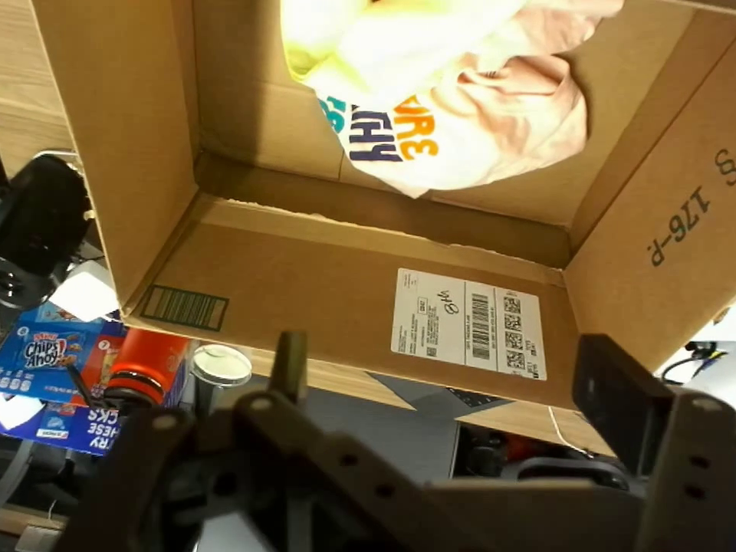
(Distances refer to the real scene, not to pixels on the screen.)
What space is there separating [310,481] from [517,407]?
3.400ft

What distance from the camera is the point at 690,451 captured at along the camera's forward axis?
9.9 cm

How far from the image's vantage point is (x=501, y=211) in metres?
0.70

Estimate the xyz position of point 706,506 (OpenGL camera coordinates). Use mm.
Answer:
(49, -34, -85)

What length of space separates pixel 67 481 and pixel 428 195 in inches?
77.69

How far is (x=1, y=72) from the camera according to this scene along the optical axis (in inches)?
25.01

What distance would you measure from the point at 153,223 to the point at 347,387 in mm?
622

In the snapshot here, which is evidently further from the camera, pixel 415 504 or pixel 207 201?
pixel 207 201

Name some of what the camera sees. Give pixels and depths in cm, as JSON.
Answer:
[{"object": "clothes", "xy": [504, 131], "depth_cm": 55.7}]

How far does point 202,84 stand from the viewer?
1.993ft

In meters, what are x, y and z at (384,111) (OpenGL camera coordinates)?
(0.015, 0.155, -0.530)

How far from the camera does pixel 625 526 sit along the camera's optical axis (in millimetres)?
89

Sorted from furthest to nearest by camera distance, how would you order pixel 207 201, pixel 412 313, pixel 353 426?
1. pixel 353 426
2. pixel 207 201
3. pixel 412 313

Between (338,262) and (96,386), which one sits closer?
(338,262)

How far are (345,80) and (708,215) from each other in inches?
12.25

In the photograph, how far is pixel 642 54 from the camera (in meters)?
0.54

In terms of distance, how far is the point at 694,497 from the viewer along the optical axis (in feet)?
0.29

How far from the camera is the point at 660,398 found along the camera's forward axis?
0.13m
